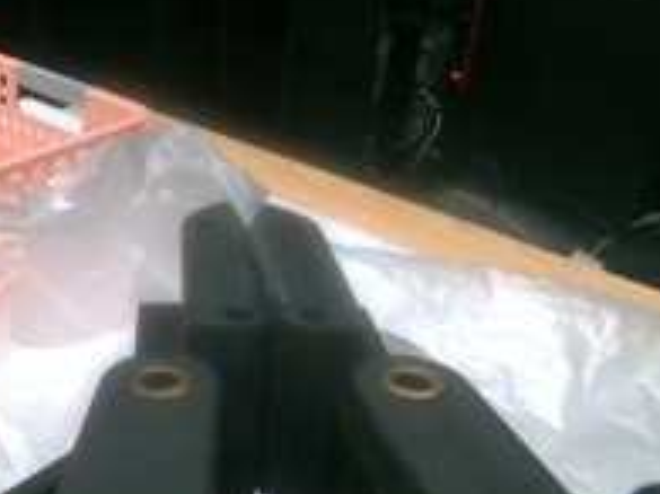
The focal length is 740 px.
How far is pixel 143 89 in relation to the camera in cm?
157.8

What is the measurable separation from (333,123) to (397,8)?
39.8 centimetres

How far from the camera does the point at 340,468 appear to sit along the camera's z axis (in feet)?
0.262

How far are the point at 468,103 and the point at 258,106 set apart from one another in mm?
677

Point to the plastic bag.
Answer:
(553, 346)

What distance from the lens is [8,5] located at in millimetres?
1264

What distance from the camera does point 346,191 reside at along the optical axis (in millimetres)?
589

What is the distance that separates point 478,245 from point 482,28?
5.545ft

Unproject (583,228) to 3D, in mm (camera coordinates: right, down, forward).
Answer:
(587, -45, 1899)

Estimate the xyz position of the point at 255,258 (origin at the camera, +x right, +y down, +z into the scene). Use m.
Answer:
(-0.010, 0.002, 0.097)

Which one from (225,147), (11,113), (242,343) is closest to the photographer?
(242,343)

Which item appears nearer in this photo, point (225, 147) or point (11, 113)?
point (11, 113)

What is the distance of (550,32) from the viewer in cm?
193.0

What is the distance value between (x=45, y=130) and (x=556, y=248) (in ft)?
4.918

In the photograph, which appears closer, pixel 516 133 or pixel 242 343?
pixel 242 343

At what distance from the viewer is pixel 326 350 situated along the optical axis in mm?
81

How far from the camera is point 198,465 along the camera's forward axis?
60mm

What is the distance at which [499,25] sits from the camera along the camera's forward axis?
2058 millimetres
